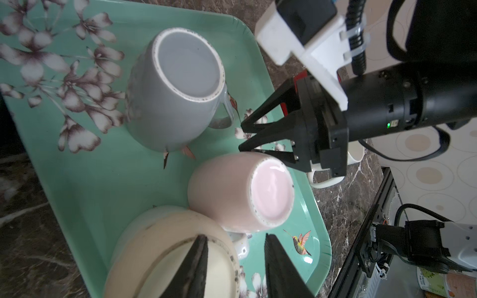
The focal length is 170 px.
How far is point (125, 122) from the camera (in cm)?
17.6
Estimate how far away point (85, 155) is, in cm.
15.5
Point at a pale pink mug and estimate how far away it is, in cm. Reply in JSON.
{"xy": [241, 190], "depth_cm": 13.0}
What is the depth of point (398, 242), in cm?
38.7
